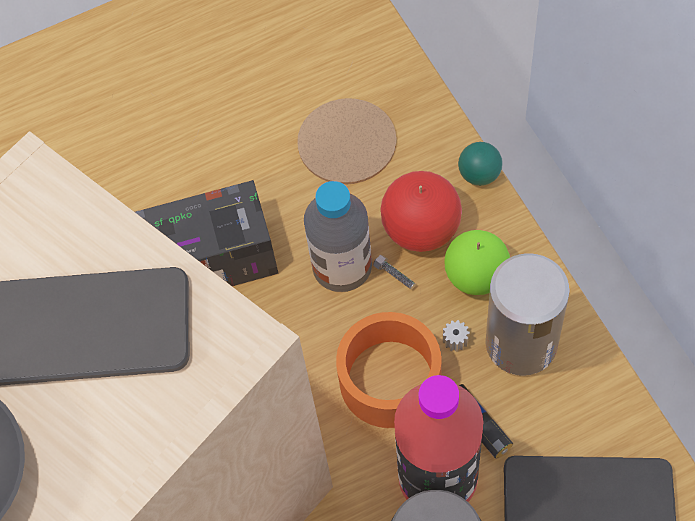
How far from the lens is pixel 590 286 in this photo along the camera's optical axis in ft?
6.43

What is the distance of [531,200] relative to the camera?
6.672ft

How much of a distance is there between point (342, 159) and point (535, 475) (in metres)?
0.37

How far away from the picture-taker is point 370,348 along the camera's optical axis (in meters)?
1.21

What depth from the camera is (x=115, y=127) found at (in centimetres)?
134.0

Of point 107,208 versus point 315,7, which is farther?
point 315,7

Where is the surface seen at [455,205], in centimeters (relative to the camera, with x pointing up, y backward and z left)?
(5.1, -121.2, -10.0)

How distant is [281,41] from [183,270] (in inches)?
21.72

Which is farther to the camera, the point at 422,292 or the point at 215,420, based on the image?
the point at 422,292

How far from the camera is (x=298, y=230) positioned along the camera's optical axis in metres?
1.27

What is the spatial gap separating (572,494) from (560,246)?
90.3cm

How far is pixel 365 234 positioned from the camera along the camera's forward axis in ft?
3.85

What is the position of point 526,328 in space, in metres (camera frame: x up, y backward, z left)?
(-0.057, -1.094, -0.150)

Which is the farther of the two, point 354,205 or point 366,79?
point 366,79

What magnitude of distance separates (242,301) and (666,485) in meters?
0.46

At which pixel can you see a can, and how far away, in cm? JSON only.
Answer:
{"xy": [525, 313], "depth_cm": 108.5}

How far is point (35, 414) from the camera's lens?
2.780 feet

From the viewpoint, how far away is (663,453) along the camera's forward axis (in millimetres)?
1149
